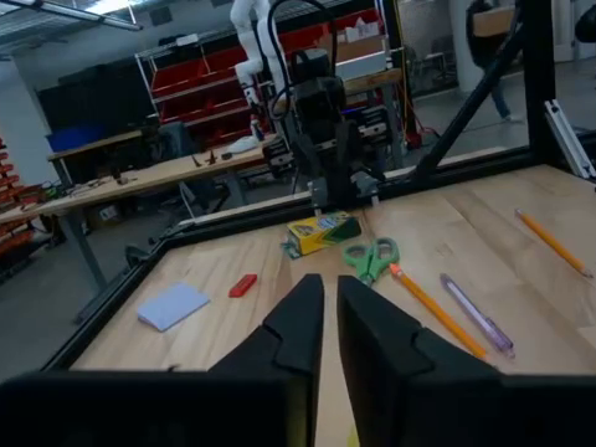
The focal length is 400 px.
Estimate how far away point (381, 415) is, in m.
0.07
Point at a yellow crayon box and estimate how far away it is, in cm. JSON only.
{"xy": [322, 232], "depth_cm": 62.0}
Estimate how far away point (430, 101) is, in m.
5.04
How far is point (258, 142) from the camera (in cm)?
266.0
